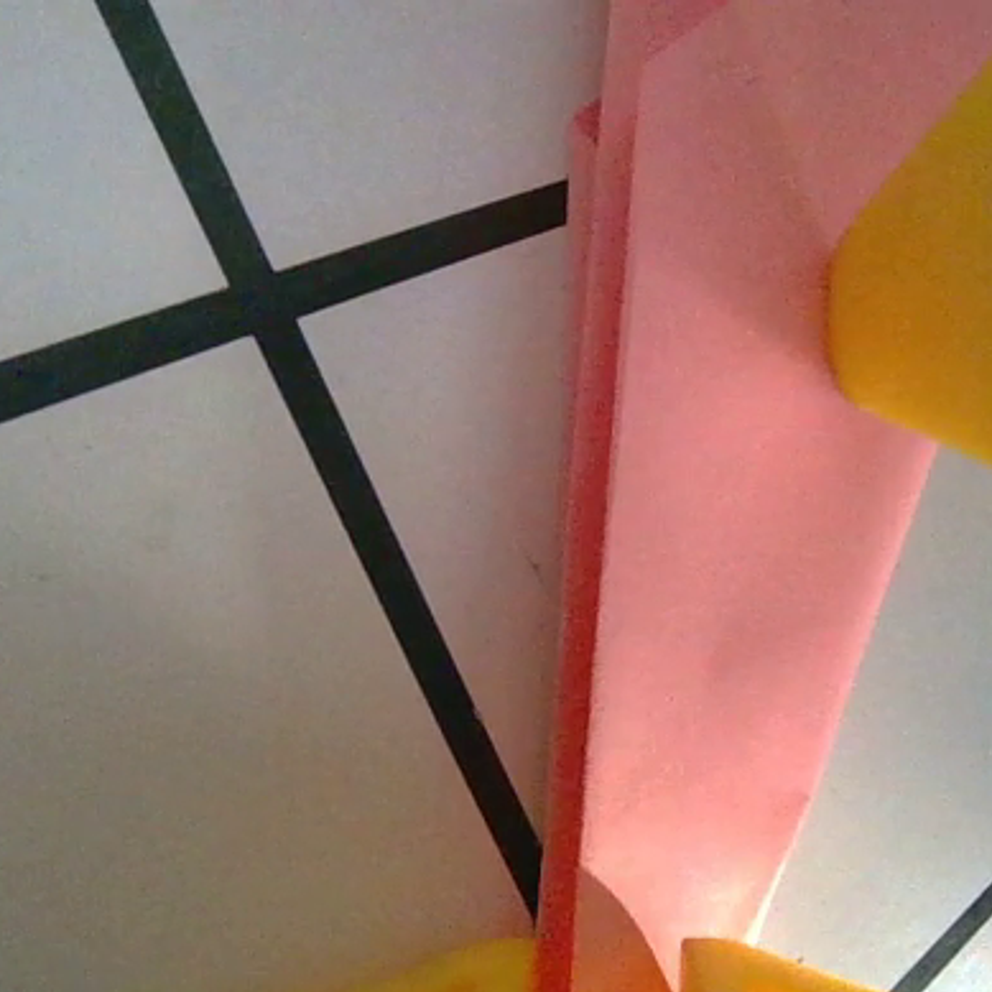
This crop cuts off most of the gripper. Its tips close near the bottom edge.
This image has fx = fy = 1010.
How far left/right, up/down and in/out from the fingertips is the paper located at (722, 587)?
A: right 1.2 centimeters; down 2.9 centimeters; forward 2.6 centimeters B: right 1.2 centimeters; up 2.9 centimeters; forward 2.6 centimeters
B

